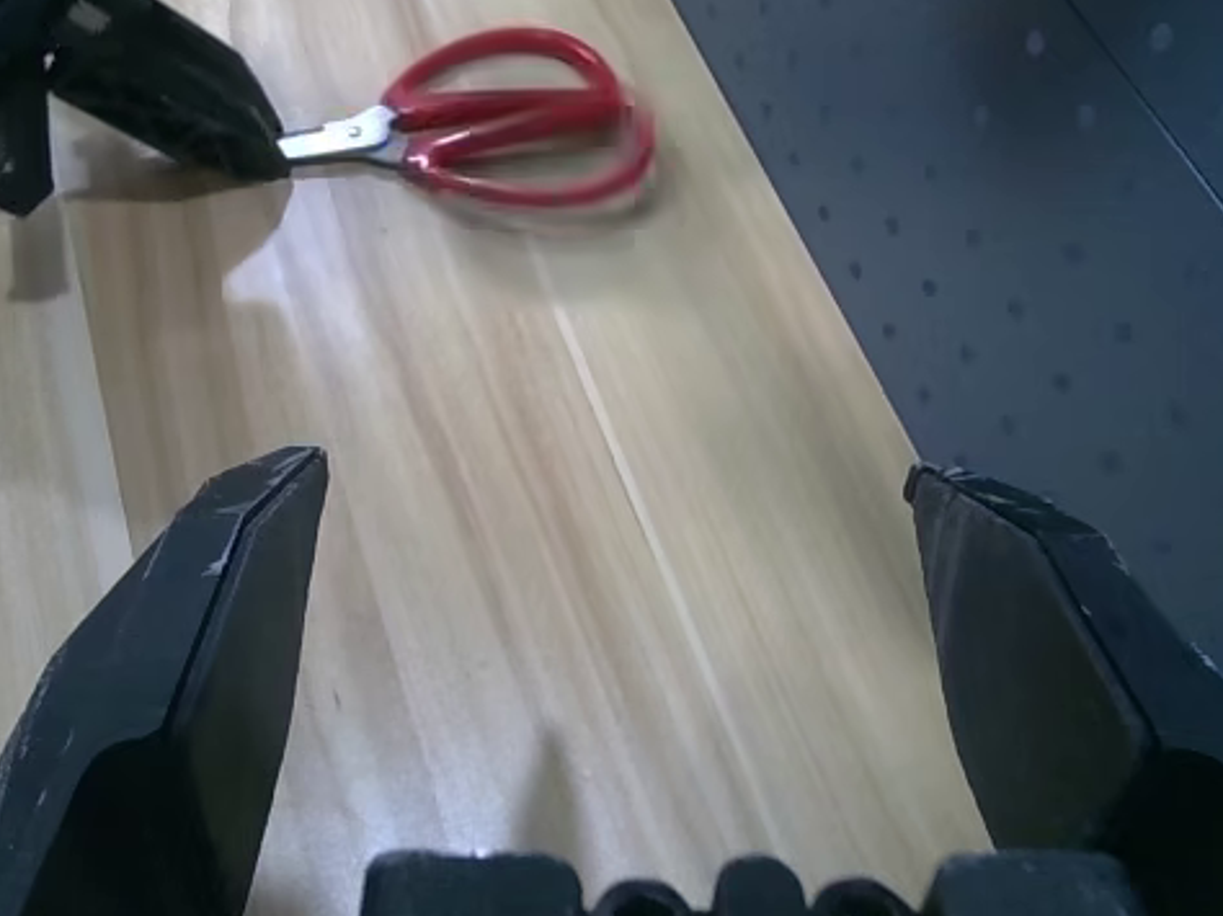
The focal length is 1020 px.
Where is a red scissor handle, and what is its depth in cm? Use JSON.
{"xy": [486, 125], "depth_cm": 34.9}
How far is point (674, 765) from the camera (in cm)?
26.2
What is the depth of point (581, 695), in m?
0.266
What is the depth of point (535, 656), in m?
0.269
